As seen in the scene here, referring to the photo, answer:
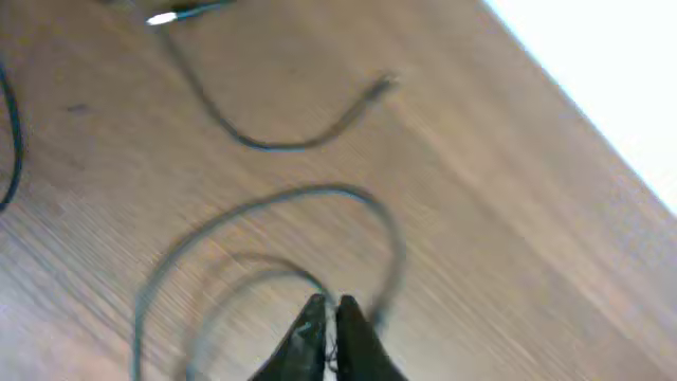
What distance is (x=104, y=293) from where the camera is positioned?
0.755ft

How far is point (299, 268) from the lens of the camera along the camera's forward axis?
266 mm

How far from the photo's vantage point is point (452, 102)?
1.000ft

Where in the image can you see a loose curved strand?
(277, 145)

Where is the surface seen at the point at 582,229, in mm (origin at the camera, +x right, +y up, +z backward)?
(244, -38, -342)

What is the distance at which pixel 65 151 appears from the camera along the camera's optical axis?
0.740 ft

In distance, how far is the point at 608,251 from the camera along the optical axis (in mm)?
351

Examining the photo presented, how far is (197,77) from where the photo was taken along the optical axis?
249 mm

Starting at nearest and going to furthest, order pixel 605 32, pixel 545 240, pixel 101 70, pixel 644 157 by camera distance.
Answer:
pixel 101 70 < pixel 605 32 < pixel 545 240 < pixel 644 157

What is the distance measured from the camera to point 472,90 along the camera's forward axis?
310mm

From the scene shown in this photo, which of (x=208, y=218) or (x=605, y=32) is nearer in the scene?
(x=208, y=218)

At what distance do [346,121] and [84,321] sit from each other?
0.23 metres

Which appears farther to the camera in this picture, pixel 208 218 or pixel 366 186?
pixel 366 186

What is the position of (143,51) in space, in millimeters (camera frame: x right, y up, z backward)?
(-138, 99, -240)

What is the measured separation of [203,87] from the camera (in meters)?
0.25

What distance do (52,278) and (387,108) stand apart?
269 mm

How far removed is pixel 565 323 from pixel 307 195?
0.935ft

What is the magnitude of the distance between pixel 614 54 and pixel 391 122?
0.666 feet
